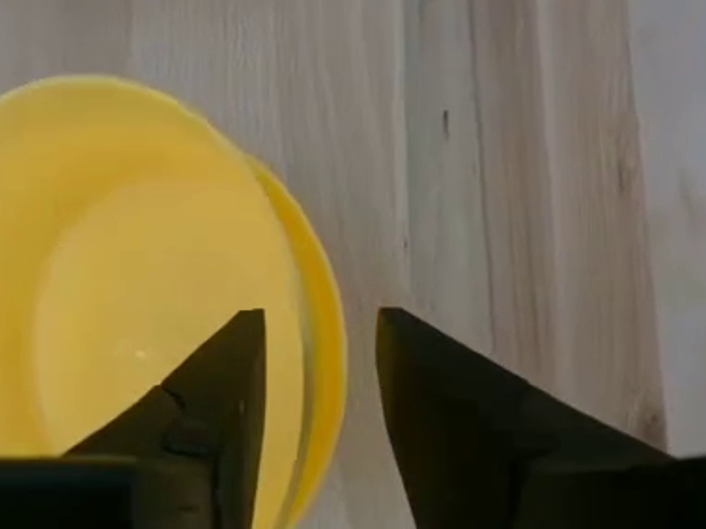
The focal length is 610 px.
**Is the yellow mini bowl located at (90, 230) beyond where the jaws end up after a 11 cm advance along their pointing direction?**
Nope.

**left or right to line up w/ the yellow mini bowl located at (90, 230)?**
Left.

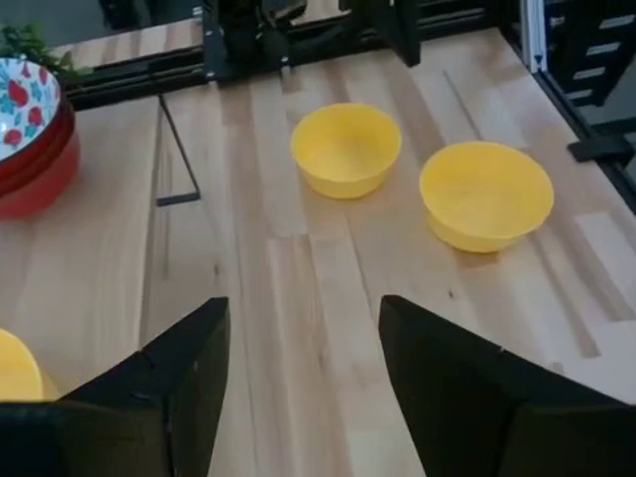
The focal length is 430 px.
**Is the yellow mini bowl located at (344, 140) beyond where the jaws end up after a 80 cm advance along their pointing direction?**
Nope.

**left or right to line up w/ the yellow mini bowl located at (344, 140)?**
Right.

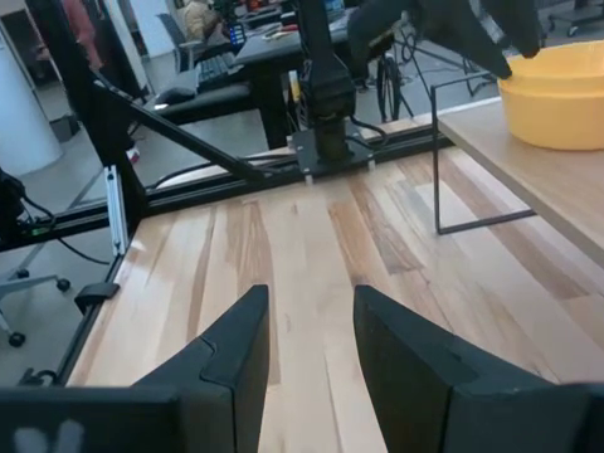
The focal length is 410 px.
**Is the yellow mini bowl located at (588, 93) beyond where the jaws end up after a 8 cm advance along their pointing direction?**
Yep.

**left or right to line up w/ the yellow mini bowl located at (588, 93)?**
Right.

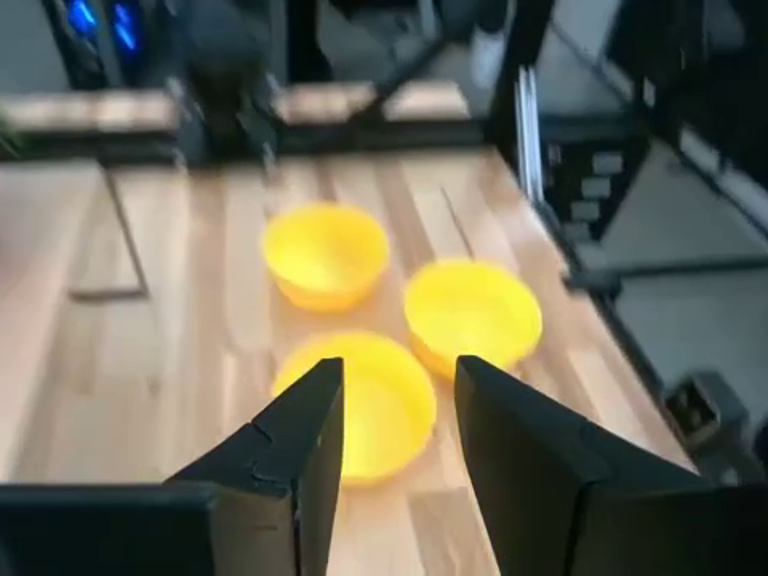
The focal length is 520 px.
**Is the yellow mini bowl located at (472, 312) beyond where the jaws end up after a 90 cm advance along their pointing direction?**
Nope.

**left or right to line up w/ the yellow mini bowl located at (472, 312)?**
Right.

